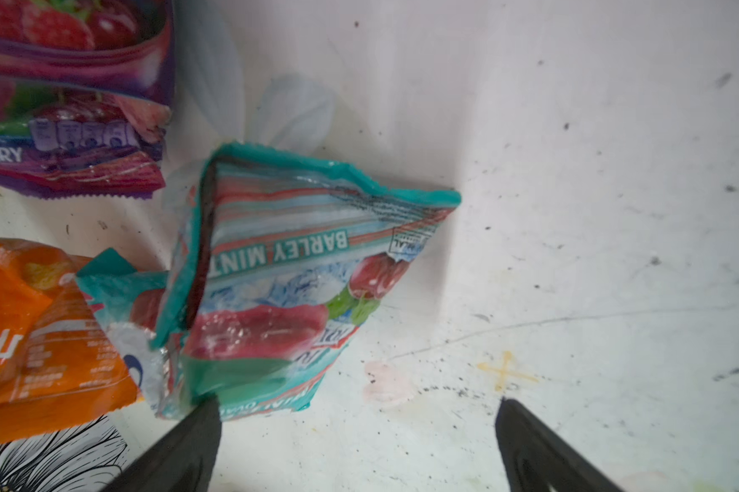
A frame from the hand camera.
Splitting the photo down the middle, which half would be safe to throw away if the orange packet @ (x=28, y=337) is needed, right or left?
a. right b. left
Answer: a. right
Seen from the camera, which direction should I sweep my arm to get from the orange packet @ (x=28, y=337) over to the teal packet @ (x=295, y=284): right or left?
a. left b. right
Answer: b. right
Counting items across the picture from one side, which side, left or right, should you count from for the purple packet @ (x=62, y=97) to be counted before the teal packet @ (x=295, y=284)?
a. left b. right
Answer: a. left
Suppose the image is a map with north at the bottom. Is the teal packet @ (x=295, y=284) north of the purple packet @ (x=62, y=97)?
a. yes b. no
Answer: a. yes
